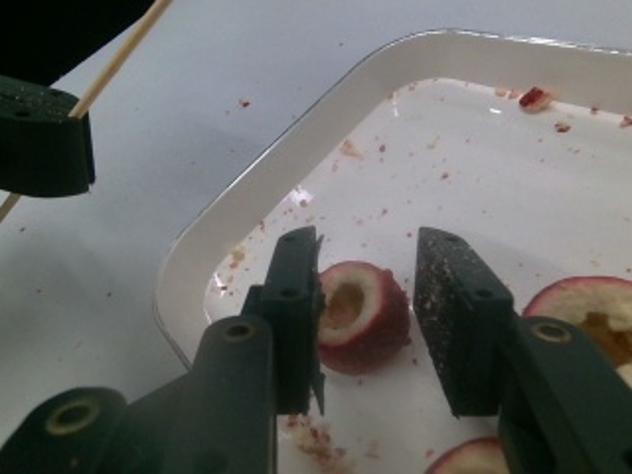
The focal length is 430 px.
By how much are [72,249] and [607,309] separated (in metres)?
0.220

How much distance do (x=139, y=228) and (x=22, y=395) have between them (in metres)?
0.080

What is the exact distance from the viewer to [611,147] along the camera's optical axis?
0.122 m

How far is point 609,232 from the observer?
0.108m

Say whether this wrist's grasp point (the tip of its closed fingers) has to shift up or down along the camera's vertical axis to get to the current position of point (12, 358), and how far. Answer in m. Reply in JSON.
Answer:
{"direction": "down", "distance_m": 0.042}

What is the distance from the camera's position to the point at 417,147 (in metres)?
0.154

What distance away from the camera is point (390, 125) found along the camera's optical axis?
0.550ft

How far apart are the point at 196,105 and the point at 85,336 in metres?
0.142

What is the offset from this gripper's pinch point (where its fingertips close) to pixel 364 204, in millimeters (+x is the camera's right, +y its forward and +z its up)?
(5, 37, 20)

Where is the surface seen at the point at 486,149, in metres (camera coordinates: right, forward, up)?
(0.057, 0.141, 0.029)

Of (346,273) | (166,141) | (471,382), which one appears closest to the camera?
(471,382)

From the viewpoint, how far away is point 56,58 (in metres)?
0.897

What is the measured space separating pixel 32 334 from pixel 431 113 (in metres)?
0.189

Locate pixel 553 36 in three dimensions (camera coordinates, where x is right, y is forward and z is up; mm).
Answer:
(93, 164, 78)

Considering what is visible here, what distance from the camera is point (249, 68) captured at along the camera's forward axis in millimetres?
252

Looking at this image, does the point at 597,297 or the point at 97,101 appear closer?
the point at 597,297

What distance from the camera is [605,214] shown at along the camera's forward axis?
0.365 ft

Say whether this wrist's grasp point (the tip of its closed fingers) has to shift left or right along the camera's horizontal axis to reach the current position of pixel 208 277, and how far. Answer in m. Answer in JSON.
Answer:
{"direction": "left", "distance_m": 0.051}

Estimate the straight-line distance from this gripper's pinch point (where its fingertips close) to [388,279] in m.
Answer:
0.014

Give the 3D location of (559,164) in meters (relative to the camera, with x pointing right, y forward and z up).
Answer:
(0.073, 0.126, 0.022)

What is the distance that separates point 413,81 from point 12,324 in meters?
0.206

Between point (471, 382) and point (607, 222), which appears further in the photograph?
point (607, 222)

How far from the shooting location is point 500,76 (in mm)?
152

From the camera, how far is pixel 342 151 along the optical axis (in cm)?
17.0

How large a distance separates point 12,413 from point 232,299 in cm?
9.7

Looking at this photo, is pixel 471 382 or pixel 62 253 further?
pixel 62 253

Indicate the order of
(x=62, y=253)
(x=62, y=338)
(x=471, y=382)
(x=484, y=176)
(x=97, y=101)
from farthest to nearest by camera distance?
(x=97, y=101)
(x=62, y=253)
(x=62, y=338)
(x=484, y=176)
(x=471, y=382)
